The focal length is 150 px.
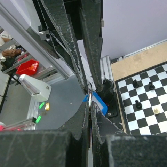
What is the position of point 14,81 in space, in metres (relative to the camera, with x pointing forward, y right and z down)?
(3.028, -1.357, -0.037)

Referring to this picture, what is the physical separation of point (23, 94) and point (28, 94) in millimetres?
118

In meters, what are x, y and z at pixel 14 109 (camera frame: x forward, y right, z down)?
(2.480, -1.115, 0.412)

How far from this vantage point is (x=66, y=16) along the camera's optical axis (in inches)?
5.06

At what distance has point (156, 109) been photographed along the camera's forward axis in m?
0.564

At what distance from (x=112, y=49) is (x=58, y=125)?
20.59 inches

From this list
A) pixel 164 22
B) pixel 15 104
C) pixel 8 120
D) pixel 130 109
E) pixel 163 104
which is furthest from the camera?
pixel 15 104

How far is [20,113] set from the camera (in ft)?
7.596

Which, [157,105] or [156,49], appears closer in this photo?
[157,105]

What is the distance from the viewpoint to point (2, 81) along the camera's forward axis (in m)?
2.980

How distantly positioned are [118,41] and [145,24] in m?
0.161

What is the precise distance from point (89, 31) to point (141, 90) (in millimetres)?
582

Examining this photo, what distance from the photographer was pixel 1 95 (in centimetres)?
282.7

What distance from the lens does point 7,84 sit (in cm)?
303.9

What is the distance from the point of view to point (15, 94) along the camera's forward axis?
2708 millimetres

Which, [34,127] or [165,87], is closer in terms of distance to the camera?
[165,87]

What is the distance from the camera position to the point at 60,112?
33.23 inches
